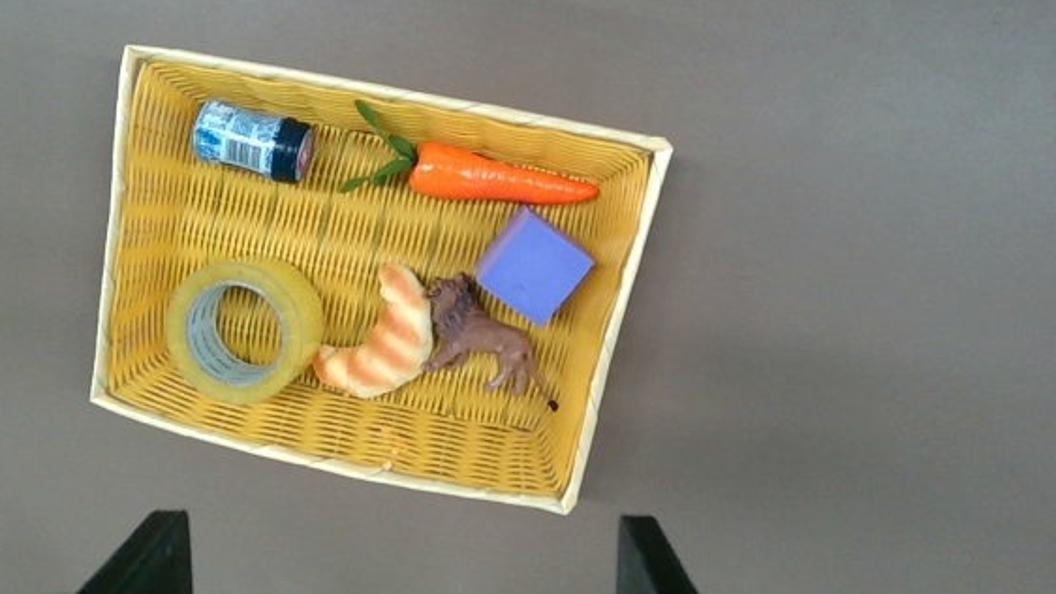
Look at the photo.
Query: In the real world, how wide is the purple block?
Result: 7 cm
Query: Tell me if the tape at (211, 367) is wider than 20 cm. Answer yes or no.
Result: No
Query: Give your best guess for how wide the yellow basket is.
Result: 39 cm
